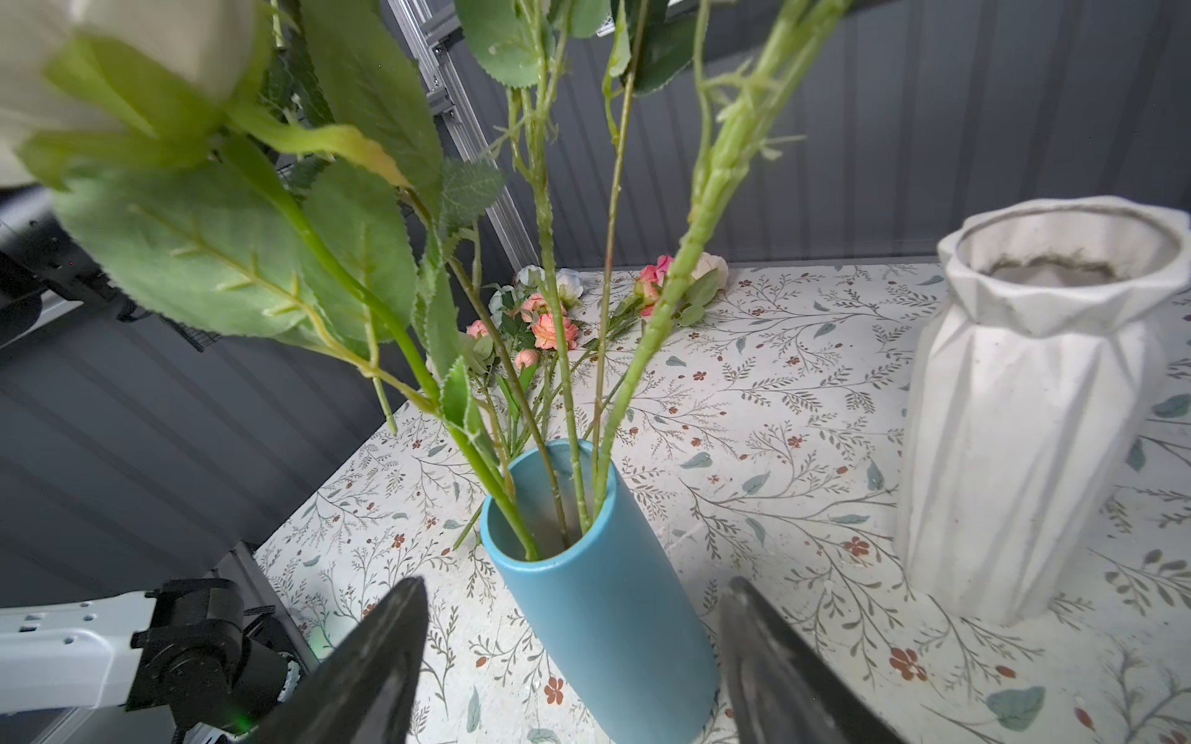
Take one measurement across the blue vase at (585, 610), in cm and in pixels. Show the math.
Real span ≈ 7.7 cm
Endpoints: (538, 637), (669, 562)
Span in pixels = √((669 − 538)² + (637 − 562)²) = 151 px
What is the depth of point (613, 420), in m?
0.16
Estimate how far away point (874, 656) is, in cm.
28.0
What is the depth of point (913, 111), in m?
0.48
